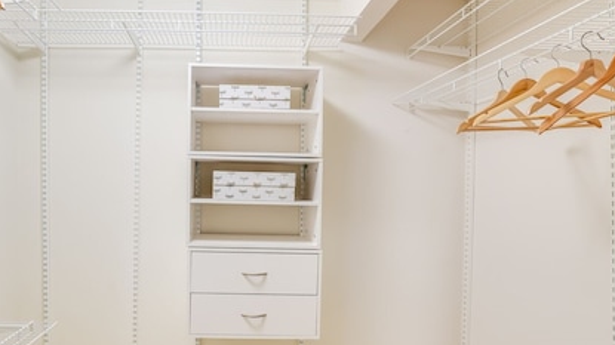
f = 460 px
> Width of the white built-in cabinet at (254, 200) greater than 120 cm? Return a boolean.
False
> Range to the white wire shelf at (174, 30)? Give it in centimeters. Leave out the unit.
230.5
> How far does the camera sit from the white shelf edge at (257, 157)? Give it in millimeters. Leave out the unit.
2095
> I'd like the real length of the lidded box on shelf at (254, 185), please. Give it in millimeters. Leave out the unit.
384
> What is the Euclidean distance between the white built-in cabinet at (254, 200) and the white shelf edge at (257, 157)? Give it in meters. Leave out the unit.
0.203
